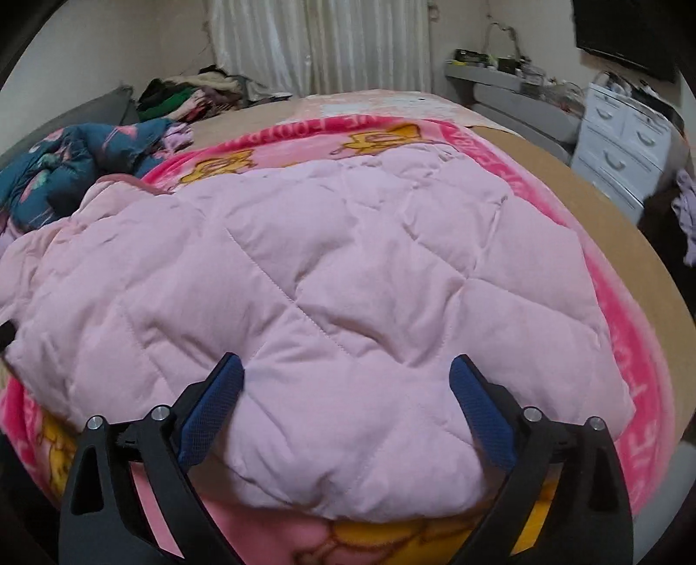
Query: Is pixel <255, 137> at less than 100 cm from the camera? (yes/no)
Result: Yes.
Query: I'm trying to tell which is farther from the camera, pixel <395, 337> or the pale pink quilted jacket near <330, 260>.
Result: The more distant is the pale pink quilted jacket near <330, 260>.
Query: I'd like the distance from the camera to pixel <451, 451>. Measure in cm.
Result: 7.8 cm.
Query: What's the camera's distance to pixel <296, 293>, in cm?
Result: It's 12.6 cm away.
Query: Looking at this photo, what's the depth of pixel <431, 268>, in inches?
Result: It's roughly 5.1 in from the lens.
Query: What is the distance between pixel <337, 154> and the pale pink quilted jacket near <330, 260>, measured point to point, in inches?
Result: approx 17.3 in
